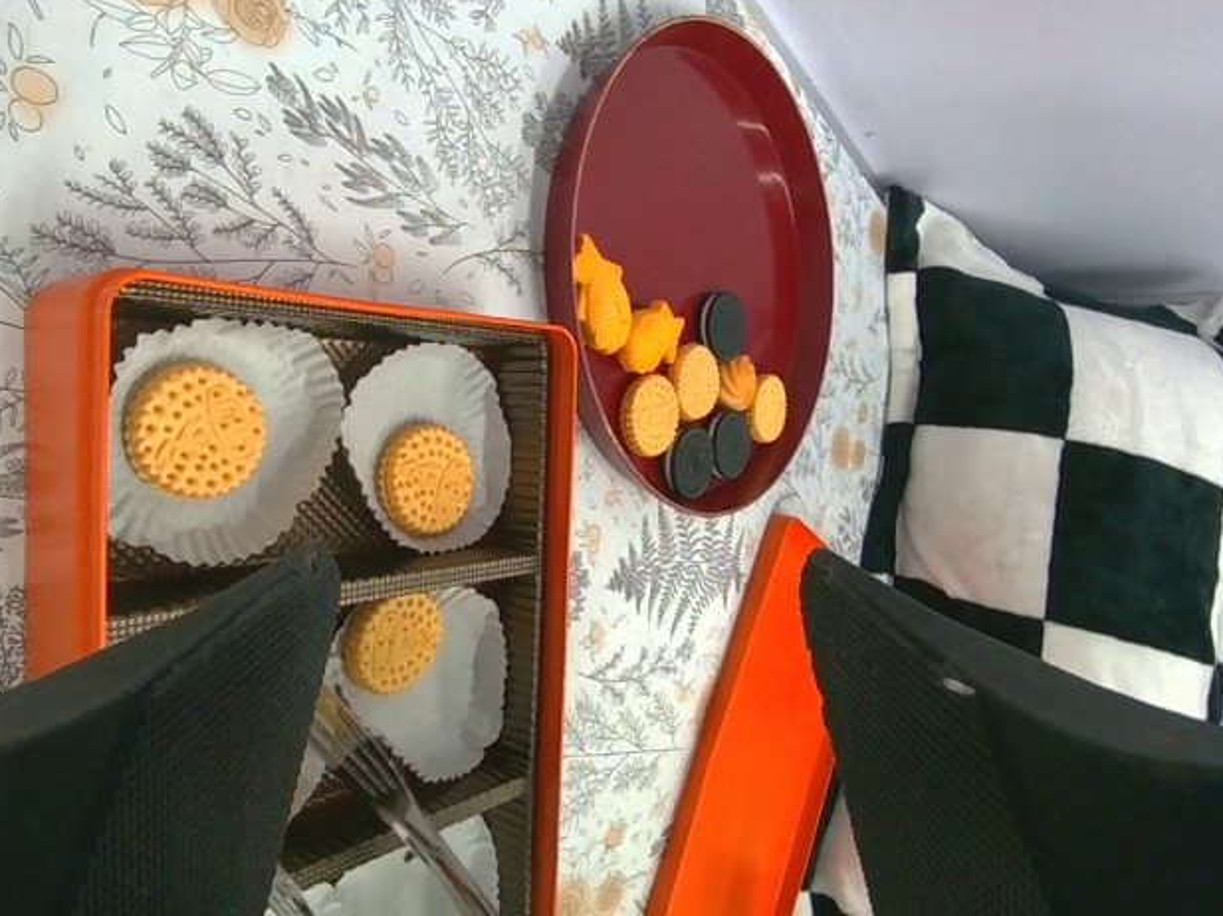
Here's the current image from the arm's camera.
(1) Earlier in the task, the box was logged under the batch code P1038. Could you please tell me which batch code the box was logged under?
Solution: The box was logged under batch code P1038.
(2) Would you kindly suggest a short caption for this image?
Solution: Sorting cookies into a compartment box
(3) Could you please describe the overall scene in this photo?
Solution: An orange-rimmed box with compartments holds round golden cookies in white paper cups, next to a dark red round tray with more cookies and some orange fish-shaped pieces. They sit on a cloth or paper with a botanical pattern, with a black-and-white checkered fabric item to the right. Dark gripper fingers and a metal utensil are visible in the lower part of the view.
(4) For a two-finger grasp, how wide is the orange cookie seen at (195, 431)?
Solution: 1.8 inches
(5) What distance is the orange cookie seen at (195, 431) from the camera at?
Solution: 11.6 inches
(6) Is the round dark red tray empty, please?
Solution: No, it isn't.
